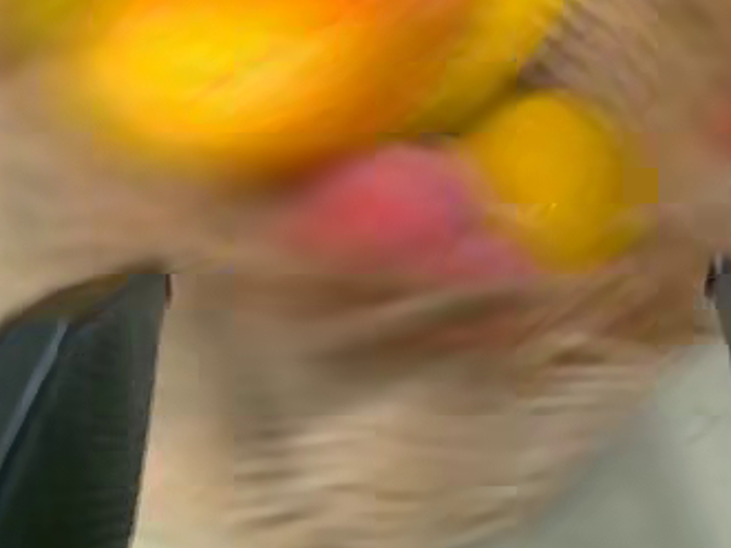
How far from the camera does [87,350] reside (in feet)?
0.25

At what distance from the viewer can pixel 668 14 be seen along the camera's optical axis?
0.784 feet

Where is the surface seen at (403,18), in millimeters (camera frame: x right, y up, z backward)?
(8, 54, -181)

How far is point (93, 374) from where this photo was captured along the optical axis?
0.08m

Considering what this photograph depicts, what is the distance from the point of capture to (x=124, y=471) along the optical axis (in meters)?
0.09

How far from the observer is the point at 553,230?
0.20 meters

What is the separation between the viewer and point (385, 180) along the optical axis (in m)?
0.17

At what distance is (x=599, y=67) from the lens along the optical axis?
245 mm

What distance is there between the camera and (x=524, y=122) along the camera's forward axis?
22.6 centimetres

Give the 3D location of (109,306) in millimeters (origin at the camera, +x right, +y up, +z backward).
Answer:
(-24, -3, -82)

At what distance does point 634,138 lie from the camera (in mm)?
238

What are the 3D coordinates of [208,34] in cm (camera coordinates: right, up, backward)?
(-2.9, 4.5, -16.1)
